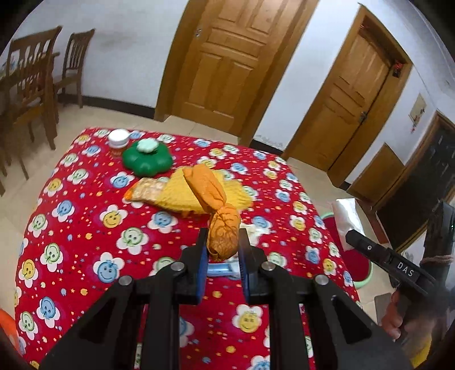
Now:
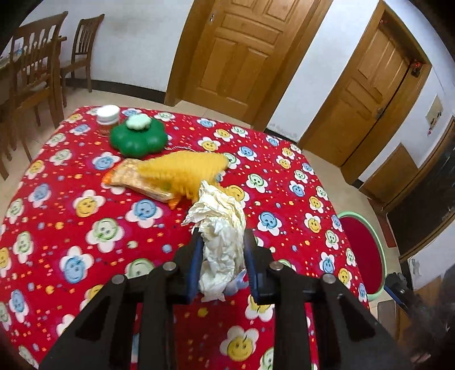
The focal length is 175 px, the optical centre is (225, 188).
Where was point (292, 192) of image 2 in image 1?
[279, 199]
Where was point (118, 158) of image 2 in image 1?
[133, 177]
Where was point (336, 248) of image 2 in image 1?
[319, 242]
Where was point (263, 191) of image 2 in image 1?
[254, 199]
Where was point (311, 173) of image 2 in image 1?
[295, 181]
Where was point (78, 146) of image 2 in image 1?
[93, 166]
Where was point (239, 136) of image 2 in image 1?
[231, 153]
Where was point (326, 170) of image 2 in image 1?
[313, 176]
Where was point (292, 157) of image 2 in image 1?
[277, 168]
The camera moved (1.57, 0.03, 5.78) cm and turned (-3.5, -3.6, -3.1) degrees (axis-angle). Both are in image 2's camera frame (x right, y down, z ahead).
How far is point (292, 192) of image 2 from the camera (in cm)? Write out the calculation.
Same point in image 1: (279, 199)
Lens distortion: small
Corrected for the turn = (279, 199) rotated by (3.5, 3.6, 3.1) degrees = (291, 192)
Disparity in x = 291 − 292 = -1 px, too small to triangulate
Depth ≈ 29.0 cm
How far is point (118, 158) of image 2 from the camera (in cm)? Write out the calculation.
Same point in image 1: (133, 177)
Lens distortion: too large to triangulate
Depth ≈ 21.3 cm
